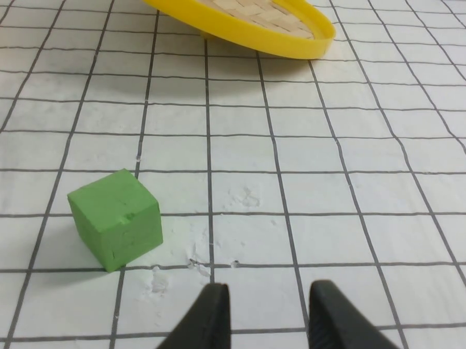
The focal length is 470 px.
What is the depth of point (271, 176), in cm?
31.6
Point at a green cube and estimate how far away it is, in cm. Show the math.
Location: (113, 205)
Edge pixels: (99, 180), (137, 257)
Apparent size = √((137 − 99)² + (257 − 180)²) = 86 px
True size ≈ 4.6 cm
Distance = focal length × true size ÷ apparent size = 470 × 4.6 ÷ 86 = 25.1 cm
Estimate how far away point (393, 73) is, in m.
0.426
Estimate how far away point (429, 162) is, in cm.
33.9
